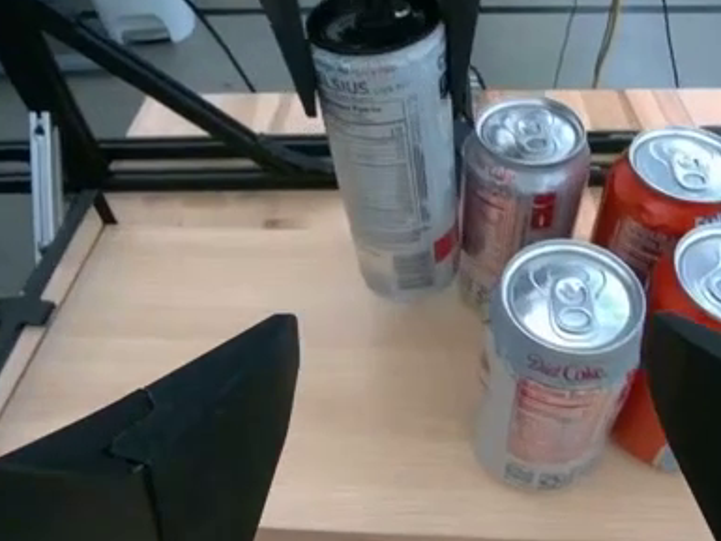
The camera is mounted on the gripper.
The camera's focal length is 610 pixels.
The real-world width of the silver can at (568, 300) is close to 57 millimeters.
From the camera's viewpoint, the farther of the silver can at (568, 300) and the red can at (676, 186) is the red can.
